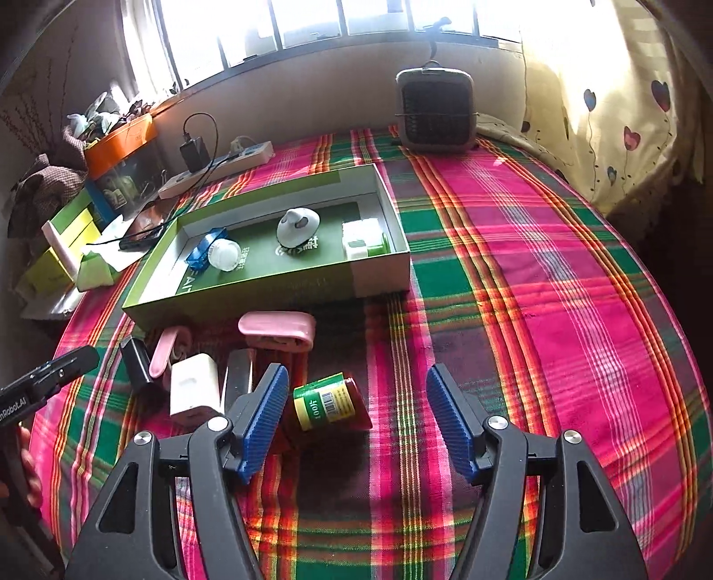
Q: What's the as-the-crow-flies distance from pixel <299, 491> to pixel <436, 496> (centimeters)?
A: A string stretched from pixel <299, 491> to pixel <436, 496> would measure 6.8 centimeters.
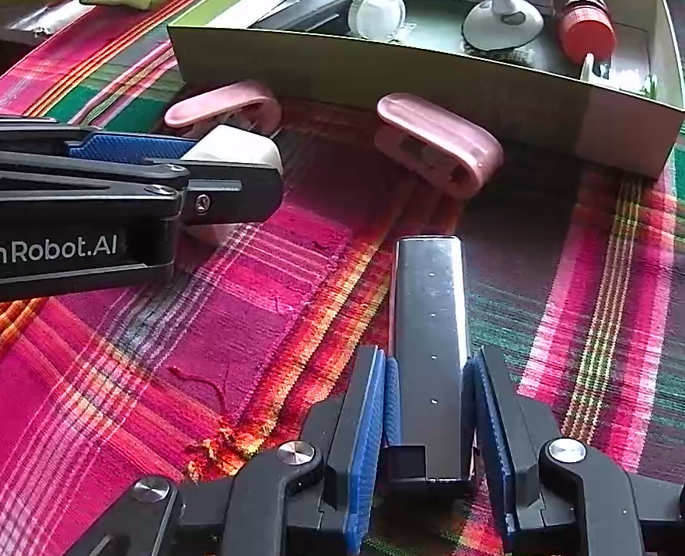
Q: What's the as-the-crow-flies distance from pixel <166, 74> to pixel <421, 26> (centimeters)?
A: A string stretched from pixel <166, 74> to pixel <421, 26> would measure 15.0 centimeters.
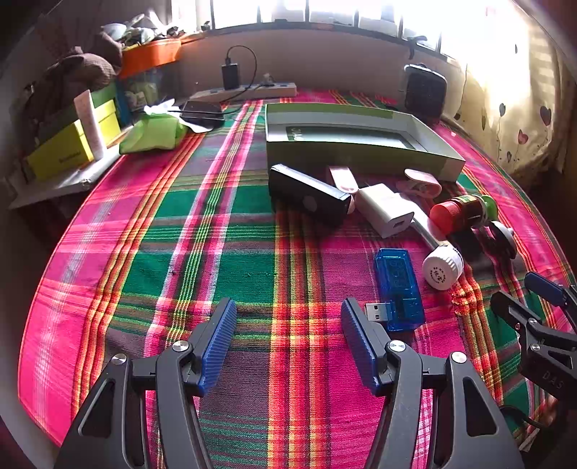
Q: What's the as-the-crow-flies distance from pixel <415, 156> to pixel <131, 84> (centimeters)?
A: A string stretched from pixel <415, 156> to pixel <131, 84> would measure 66.9 centimeters.
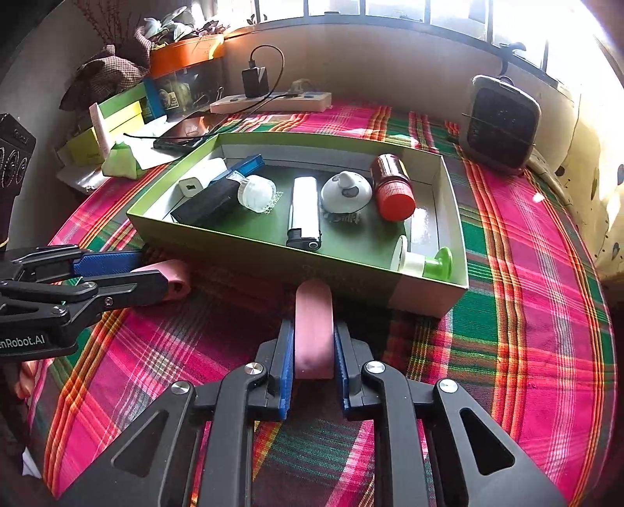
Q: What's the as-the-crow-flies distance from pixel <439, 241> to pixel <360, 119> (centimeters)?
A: A string stretched from pixel <439, 241> to pixel <360, 119> would measure 28.7 centimeters.
